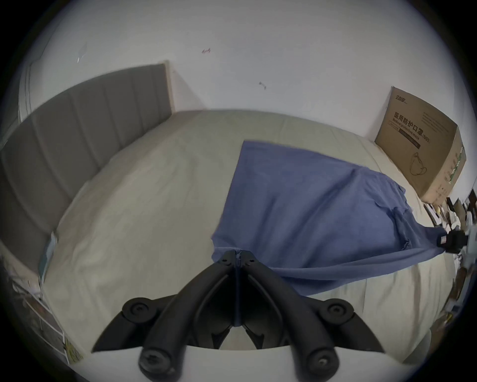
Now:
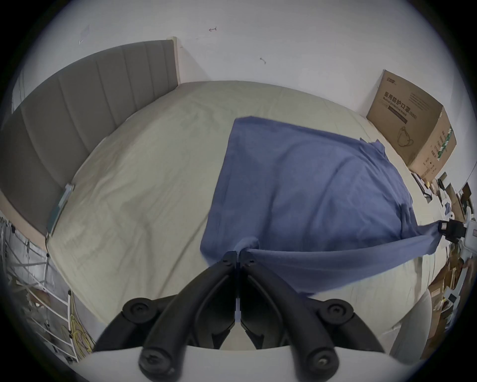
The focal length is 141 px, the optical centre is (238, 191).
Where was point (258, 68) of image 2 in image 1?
[257, 94]
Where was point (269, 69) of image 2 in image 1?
[268, 95]
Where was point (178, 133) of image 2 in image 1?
[151, 196]
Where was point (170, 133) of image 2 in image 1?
[143, 194]
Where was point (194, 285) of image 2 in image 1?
on the gripper
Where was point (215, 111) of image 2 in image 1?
[198, 159]
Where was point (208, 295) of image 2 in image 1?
on the gripper
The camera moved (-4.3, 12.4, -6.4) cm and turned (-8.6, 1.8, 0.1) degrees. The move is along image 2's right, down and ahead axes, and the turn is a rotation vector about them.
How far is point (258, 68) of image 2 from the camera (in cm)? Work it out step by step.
Same point in image 1: (257, 94)
Lens distortion: too large to triangulate
Estimated depth ≈ 69.6 cm
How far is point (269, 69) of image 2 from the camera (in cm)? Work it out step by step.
Same point in image 1: (268, 95)
Lens distortion: too large to triangulate
Estimated depth ≈ 69.2 cm
